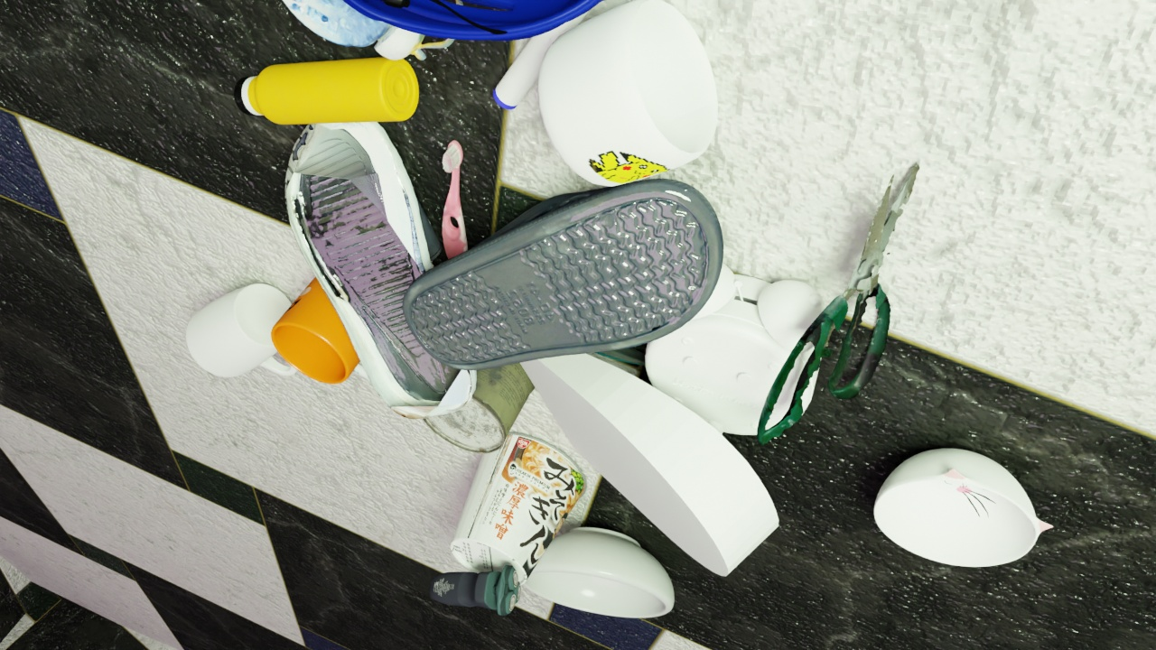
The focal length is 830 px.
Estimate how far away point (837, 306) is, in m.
0.538
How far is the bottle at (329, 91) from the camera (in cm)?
59.8
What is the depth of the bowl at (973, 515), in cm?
65.0
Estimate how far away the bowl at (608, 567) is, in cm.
93.9
